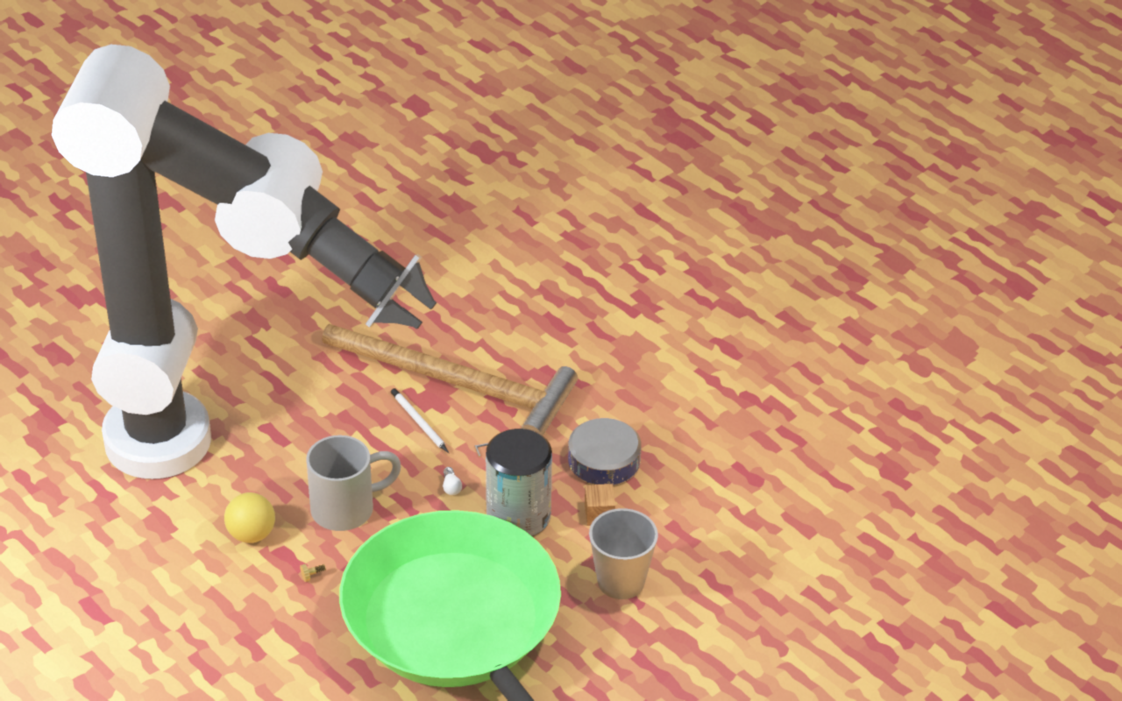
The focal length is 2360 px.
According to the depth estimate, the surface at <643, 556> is 2.6 metres from the camera.
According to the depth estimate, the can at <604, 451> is 2.7 metres from the camera.
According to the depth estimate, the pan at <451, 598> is 2.6 metres from the camera.
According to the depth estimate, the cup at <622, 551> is 2.6 metres from the camera.
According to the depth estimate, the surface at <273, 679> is 2.5 metres from the camera.
